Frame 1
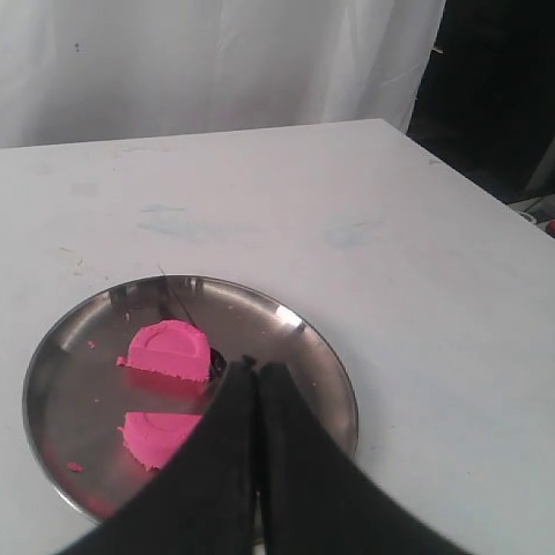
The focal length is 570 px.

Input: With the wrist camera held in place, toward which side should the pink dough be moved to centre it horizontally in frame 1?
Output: right
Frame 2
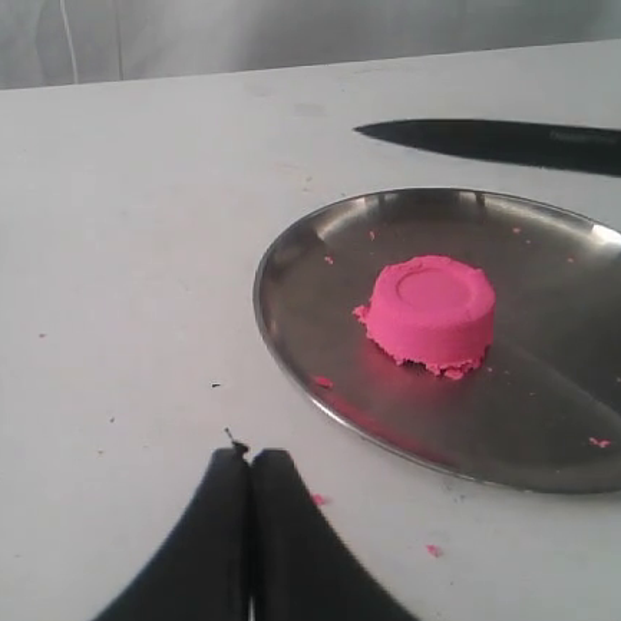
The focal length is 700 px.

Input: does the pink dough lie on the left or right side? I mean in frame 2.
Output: right
